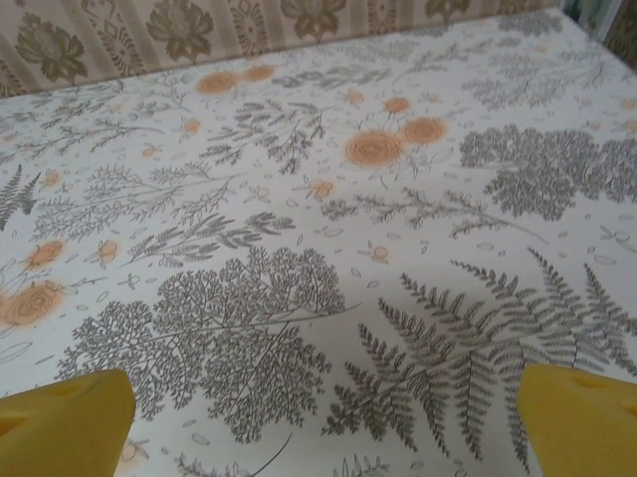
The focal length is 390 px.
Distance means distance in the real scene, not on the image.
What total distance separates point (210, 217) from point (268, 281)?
69 millimetres

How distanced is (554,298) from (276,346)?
0.470 feet

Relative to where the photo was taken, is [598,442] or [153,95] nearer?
[598,442]

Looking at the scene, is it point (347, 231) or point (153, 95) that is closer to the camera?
point (347, 231)

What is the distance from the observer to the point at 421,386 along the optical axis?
0.177m

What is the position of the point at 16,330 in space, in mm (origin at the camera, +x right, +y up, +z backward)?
(-175, -53, -221)

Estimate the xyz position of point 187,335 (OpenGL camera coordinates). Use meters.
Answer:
(-0.071, -0.052, -0.207)

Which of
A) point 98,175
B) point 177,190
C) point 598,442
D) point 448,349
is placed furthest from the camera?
point 98,175

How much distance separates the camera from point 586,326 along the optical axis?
18.5 centimetres

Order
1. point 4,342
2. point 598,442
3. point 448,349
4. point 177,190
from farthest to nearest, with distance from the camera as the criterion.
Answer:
point 177,190 → point 4,342 → point 448,349 → point 598,442

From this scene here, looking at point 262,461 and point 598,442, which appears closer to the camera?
point 598,442

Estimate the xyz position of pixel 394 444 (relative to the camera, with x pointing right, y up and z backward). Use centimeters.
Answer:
(3.1, -8.7, -16.3)

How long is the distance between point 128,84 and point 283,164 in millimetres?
220

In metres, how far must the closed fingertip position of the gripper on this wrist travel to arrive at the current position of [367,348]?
0.102

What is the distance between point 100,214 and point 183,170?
66 mm

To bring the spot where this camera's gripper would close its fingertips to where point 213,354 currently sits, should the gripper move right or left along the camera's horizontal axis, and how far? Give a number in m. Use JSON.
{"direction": "left", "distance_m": 0.056}

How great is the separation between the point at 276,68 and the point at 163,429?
324mm

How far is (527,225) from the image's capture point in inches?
8.91

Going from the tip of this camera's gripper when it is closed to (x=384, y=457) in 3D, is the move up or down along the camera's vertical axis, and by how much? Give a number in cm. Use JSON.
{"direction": "down", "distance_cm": 5.6}

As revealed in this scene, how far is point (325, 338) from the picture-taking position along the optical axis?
7.73 inches

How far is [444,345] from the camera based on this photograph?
0.187 meters

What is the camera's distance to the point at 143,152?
0.314 metres

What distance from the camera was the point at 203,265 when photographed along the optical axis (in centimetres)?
23.5

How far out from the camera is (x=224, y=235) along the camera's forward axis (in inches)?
9.78

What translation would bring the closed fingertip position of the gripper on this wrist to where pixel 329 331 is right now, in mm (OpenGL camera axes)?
(4, -12, -105)

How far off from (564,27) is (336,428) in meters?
0.408

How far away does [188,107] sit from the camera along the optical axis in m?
0.349
